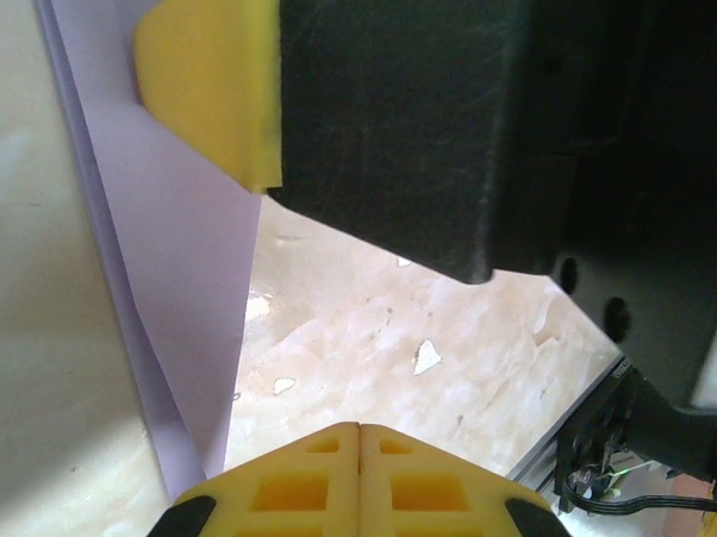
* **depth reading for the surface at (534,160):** 7 cm
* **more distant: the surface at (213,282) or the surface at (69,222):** the surface at (213,282)
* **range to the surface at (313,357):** 13 cm
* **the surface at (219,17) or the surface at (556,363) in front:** the surface at (219,17)
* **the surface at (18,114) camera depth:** 8 cm
